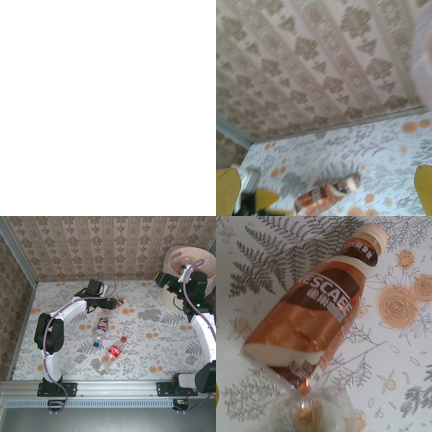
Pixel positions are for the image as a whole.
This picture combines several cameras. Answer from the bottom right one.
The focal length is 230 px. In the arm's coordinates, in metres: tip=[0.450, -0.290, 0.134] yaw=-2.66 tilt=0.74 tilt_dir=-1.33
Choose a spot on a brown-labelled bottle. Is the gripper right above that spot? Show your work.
Brown-labelled bottle: pixel (322, 316)
Spot straight below the gripper: (310, 376)
Gap right in the picture ≈ 0.008 m
Gap up in the picture ≈ 0.039 m
Picture right, in the arm's axes = (cos(yaw), sin(yaw)) = (cos(-2.66), sin(-2.66)) = (-0.886, -0.463)
Picture up, in the arm's axes = (-sin(yaw), cos(yaw)) = (0.463, -0.886)
Move = gap right × picture right + gap up × picture up = 0.008 × (-0.886, -0.463) + 0.039 × (0.463, -0.886) = (0.011, -0.038) m
Target = tip + move = (0.450, -0.290) + (0.011, -0.038) = (0.461, -0.328) m
Length of the move = √(0.011² + (-0.038)²) = 0.040 m
Lined up (within 0.02 m)? 0.040 ≥ 0.02, so no
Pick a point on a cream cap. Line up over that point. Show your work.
Cream cap: pixel (374, 234)
Spot straight below the gripper: (310, 376)
Gap right in the picture ≈ 0.061 m
Gap up in the picture ≈ 0.121 m
Picture right, in the arm's axes = (cos(yaw), sin(yaw)) = (cos(-2.66), sin(-2.66)) = (-0.886, -0.463)
Picture up, in the arm's axes = (-sin(yaw), cos(yaw)) = (0.463, -0.886)
Move = gap right × picture right + gap up × picture up = 0.061 × (-0.886, -0.463) + 0.121 × (0.463, -0.886) = (0.002, -0.135) m
Target = tip + move = (0.450, -0.290) + (0.002, -0.135) = (0.452, -0.425) m
Length of the move = √(0.002² + (-0.135)²) = 0.135 m
Lined up before the move (within 0.02 m)? 0.135 ≥ 0.02, so no
